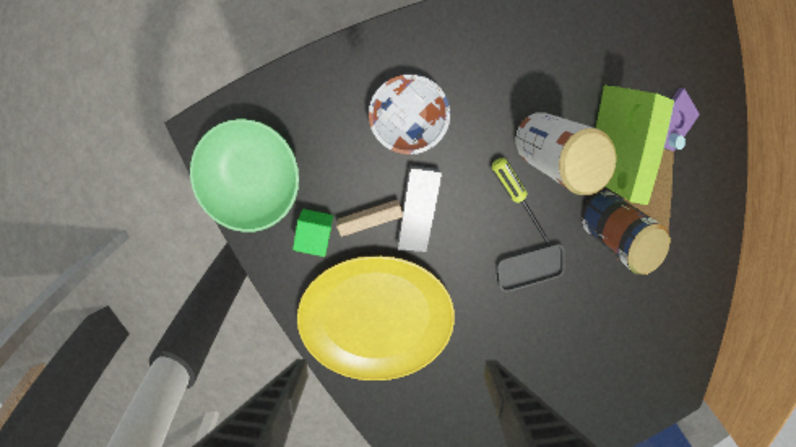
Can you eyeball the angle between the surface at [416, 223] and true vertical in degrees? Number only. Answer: 90
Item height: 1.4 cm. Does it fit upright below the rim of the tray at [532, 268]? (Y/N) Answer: N.
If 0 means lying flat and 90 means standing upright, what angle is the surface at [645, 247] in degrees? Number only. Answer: 1
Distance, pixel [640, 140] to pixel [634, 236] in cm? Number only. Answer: 10.6
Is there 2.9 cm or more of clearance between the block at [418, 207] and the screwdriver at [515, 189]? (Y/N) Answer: Y.
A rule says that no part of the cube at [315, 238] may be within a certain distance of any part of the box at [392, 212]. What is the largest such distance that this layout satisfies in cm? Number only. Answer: 0.6
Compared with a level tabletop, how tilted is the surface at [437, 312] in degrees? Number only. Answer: 22
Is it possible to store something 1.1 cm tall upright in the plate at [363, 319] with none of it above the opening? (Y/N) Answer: Y.
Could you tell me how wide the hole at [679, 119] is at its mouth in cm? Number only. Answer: 2.6
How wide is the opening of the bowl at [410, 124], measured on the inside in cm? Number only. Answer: 7.8
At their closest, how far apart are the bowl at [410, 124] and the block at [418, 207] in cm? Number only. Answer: 2.0
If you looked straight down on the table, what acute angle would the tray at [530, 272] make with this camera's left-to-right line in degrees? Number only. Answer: 14
